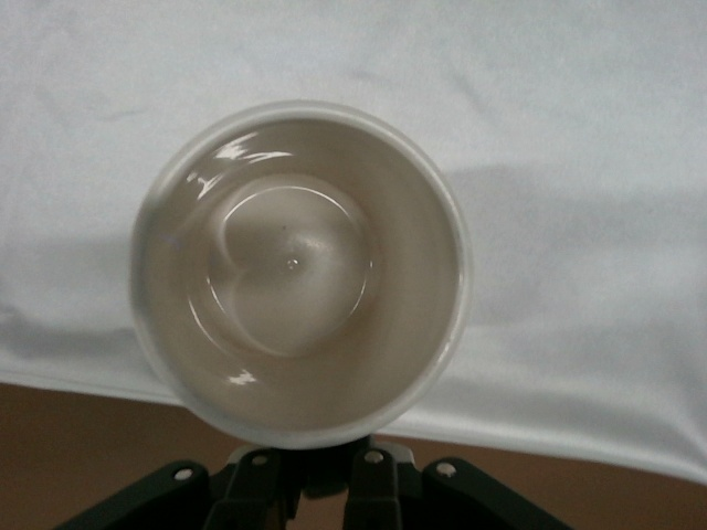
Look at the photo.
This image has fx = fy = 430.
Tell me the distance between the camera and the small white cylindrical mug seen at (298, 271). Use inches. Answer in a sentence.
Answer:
The camera sees the small white cylindrical mug seen at (298, 271) at a depth of 8.8 in.
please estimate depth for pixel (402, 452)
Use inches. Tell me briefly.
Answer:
The camera depth at pixel (402, 452) is 5.1 in.
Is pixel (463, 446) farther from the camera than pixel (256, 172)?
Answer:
yep
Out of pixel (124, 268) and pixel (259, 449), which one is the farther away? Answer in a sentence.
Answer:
Depth comparison of pixel (124, 268) and pixel (259, 449): the farther is pixel (124, 268).
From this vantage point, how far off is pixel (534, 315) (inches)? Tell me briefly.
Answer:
The range from the camera to pixel (534, 315) is 9.8 in.
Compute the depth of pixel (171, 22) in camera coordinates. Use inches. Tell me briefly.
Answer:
The camera is separated from pixel (171, 22) by 9.1 in.
